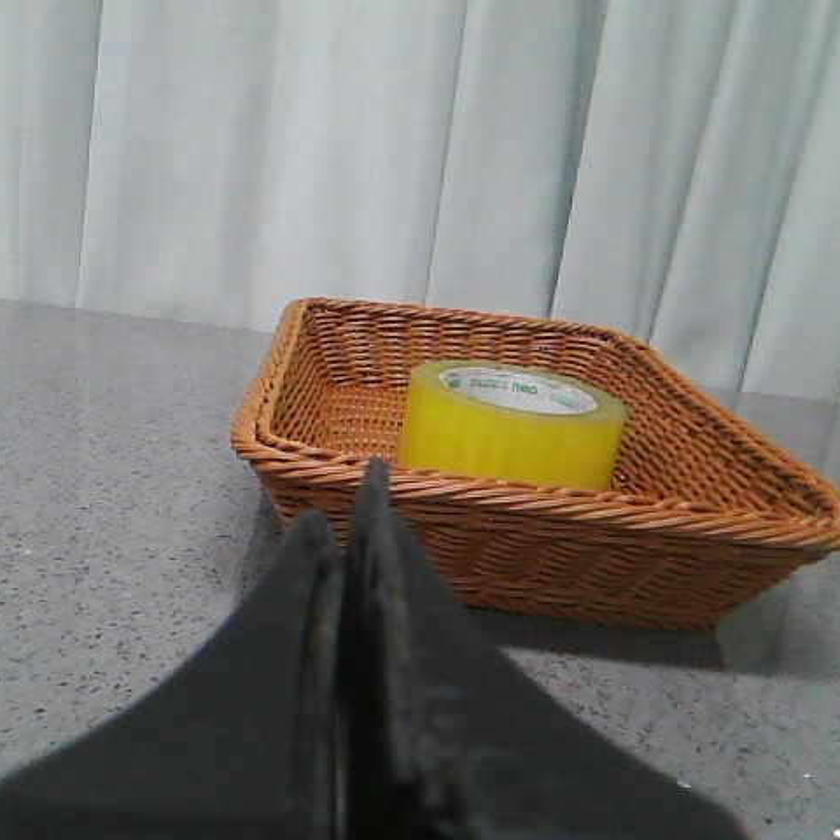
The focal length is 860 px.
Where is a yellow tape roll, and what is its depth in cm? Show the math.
Pixel: (482, 419)
Edge pixels: (406, 408), (619, 437)
Size in the image = √((619 - 406)² + (437 - 408)²) = 215 px
True size ≈ 10.4 cm
Distance = focal length · true size / size in the image = 860 · 10.4 / 215 = 41.6 cm
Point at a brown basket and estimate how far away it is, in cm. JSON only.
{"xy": [711, 515], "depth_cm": 30.1}
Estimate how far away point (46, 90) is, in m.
0.73
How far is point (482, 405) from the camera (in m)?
0.40
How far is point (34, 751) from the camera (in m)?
0.24
